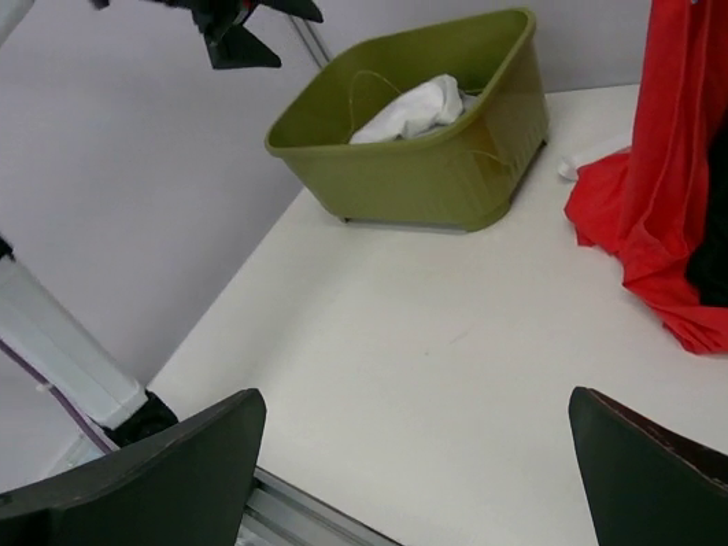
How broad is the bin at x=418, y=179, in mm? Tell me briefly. Measured across, the bin at x=418, y=179 comes to 378 mm.
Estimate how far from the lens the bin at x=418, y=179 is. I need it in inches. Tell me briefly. Relative to the camera, the bin at x=418, y=179 sits at a depth of 25.9 in.
